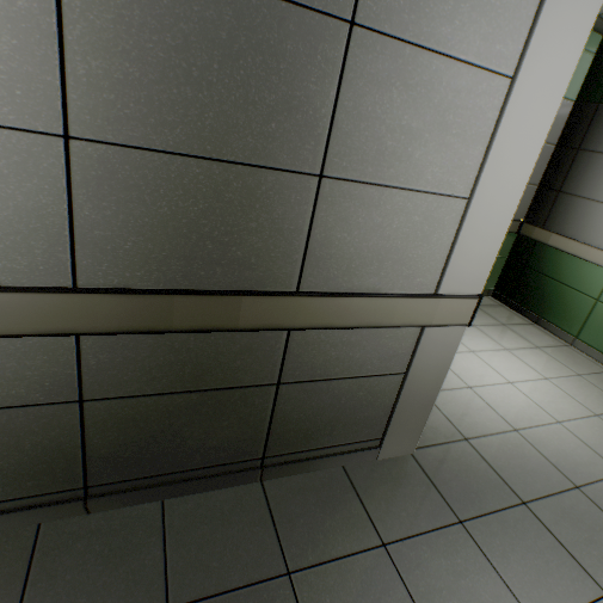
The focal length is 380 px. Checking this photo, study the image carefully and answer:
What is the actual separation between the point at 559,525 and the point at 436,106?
2.37m

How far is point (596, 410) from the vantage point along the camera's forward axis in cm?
335

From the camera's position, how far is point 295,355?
5.87 ft

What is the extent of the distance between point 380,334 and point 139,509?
142cm

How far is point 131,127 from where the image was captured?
1149 millimetres

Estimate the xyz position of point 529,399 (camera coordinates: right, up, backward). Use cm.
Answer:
(199, -85, -330)

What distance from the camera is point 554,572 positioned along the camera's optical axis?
6.34 ft

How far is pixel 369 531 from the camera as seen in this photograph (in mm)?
1951

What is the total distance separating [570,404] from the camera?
3.35 m

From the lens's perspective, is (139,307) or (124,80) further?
(139,307)

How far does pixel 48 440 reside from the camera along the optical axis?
1.56 meters

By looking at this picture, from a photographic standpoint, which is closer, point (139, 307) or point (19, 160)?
point (19, 160)

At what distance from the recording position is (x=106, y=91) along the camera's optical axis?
1089 millimetres

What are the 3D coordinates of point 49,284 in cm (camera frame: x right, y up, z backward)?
(-83, 6, -128)

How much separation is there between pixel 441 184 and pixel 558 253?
13.1 ft

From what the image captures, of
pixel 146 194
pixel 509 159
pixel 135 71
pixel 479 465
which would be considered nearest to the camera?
pixel 135 71

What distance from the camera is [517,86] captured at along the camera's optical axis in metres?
1.50

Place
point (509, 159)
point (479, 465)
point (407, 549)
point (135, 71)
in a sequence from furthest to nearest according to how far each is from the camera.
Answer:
point (479, 465), point (407, 549), point (509, 159), point (135, 71)

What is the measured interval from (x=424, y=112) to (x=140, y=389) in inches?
62.1

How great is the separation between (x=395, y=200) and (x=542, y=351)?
3.62m

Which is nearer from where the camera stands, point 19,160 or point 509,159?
point 19,160

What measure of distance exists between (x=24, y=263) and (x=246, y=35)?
0.99m

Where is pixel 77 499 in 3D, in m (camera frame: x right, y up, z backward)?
(-0.99, -0.87, -1.73)
